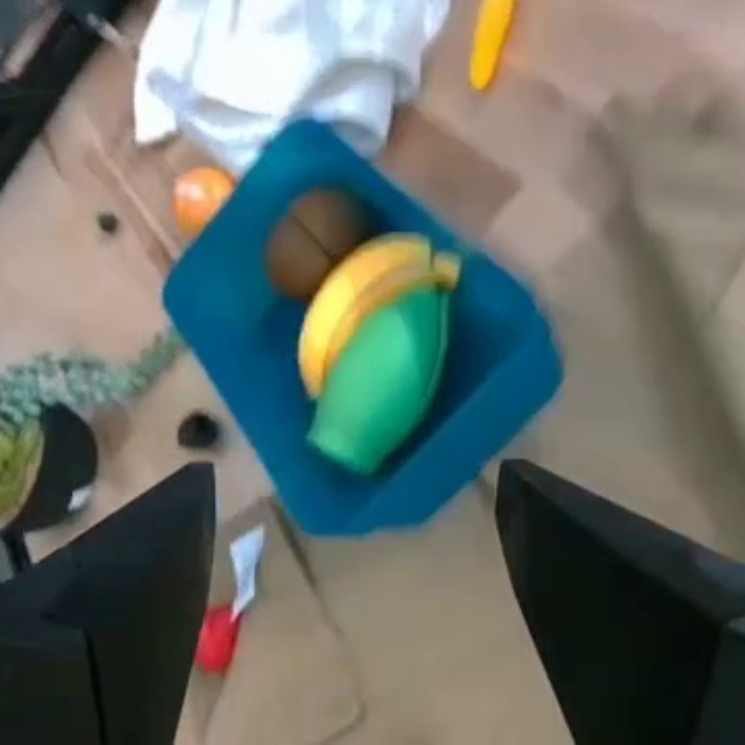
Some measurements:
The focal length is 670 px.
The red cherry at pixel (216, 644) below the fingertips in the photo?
yes
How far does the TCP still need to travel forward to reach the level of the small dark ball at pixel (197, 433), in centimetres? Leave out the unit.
26.3
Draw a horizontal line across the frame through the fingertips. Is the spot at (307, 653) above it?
no
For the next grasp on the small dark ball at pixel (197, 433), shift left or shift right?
left
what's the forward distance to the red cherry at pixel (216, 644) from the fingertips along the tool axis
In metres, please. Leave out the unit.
0.178
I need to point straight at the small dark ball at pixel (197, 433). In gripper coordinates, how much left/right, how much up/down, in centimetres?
7.2 to the left; 11.7 down
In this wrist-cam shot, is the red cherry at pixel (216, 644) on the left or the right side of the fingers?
left
